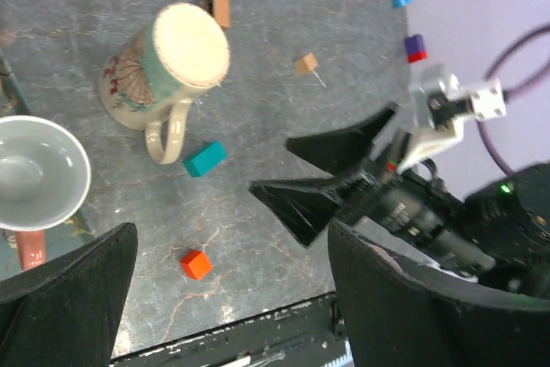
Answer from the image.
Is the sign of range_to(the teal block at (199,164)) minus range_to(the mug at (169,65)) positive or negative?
positive
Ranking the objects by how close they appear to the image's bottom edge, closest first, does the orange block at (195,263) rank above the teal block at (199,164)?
yes
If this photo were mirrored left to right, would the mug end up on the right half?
yes
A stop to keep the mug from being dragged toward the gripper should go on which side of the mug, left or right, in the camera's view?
right
